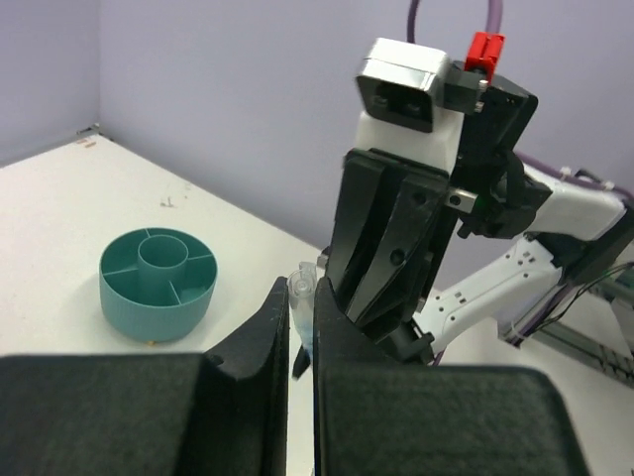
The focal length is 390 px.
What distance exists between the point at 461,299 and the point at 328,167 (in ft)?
1.28

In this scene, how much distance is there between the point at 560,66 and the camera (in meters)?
0.57

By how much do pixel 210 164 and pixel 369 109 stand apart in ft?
2.34

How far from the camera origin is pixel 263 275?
2.294ft

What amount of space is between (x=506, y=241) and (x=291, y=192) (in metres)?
0.44

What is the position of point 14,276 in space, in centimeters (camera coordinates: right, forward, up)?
(-43.1, 53.2, -4.9)

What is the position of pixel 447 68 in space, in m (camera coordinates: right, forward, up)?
(0.058, 0.179, 0.080)

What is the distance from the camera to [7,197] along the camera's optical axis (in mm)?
630

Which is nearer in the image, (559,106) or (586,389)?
(559,106)

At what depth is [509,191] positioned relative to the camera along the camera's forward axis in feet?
0.99

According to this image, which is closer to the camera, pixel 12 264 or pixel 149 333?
pixel 149 333

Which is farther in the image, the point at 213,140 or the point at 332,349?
the point at 213,140

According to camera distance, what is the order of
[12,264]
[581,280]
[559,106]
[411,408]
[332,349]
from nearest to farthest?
[411,408], [332,349], [581,280], [12,264], [559,106]

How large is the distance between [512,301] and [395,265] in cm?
36.6

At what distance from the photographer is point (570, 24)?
0.54 metres

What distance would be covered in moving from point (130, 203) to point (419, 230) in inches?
26.28

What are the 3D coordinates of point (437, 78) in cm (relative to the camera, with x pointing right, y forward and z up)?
(5.2, 17.4, 7.4)

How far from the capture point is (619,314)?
3.424 feet

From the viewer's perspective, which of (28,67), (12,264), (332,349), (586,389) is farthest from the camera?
(586,389)

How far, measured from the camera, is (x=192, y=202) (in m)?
0.79

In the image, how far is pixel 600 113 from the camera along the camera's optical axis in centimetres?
57.8

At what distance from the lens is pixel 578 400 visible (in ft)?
2.39

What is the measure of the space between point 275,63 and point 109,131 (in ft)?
1.54
